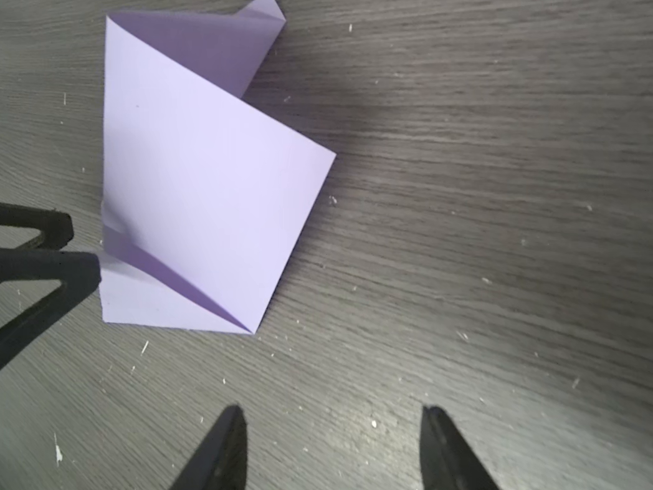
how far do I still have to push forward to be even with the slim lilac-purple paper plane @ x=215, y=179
Estimated 9.3 centimetres.
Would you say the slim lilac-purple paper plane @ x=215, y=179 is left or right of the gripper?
Should be left.
